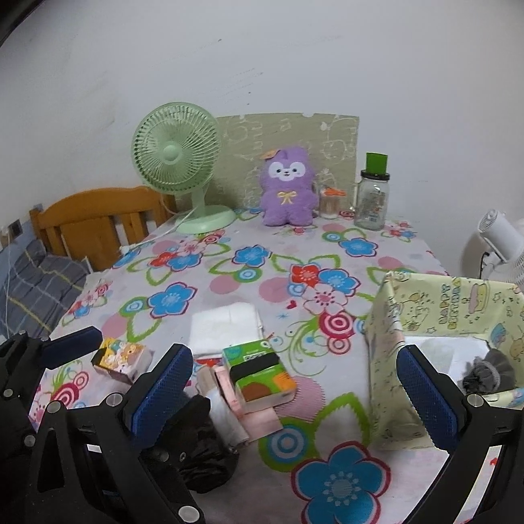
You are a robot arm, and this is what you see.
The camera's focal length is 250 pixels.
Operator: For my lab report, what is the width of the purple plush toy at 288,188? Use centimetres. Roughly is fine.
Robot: 13
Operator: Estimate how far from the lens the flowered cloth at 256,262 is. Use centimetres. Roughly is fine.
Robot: 45
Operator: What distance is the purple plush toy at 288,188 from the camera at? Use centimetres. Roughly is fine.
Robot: 57
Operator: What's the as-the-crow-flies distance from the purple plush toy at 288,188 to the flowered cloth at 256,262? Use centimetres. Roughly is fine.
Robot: 23
